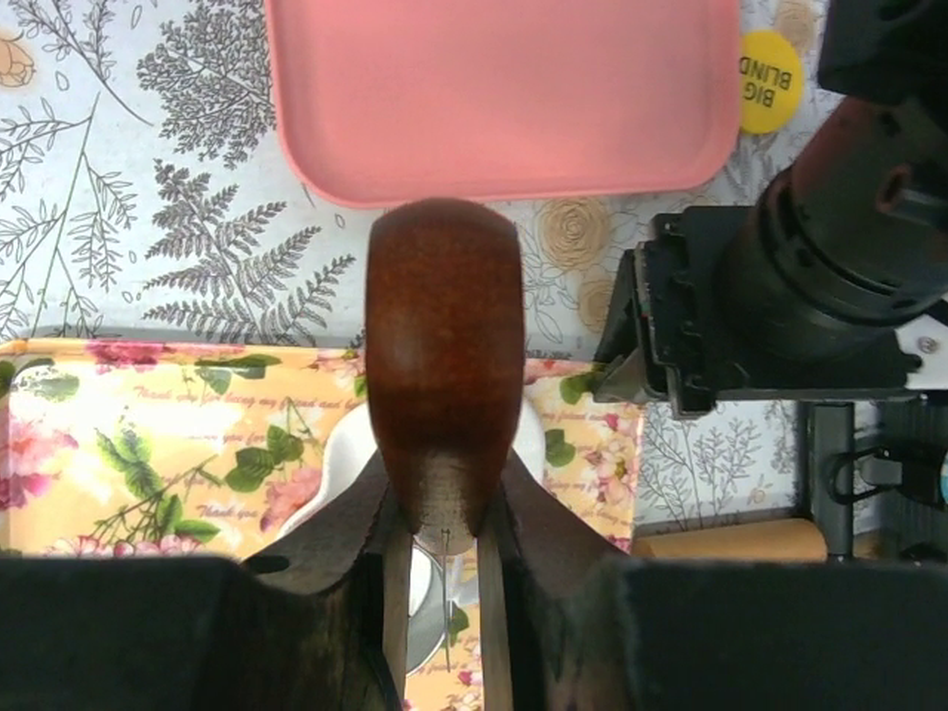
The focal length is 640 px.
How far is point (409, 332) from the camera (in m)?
0.06
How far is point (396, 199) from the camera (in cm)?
28.6
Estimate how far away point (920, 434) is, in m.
0.34
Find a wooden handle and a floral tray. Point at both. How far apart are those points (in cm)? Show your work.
Wooden handle: pixel (445, 326), depth ≈ 6.0 cm
Floral tray: pixel (144, 445), depth ≈ 27.5 cm
Offset in the image plane ≈ 13.7 cm
Depth offset = 27.5 − 6.0 = 21.5 cm
Total distance = √(offset in the image plane² + depth offset²) = √(13.7² + 21.5²) = 25.5 cm
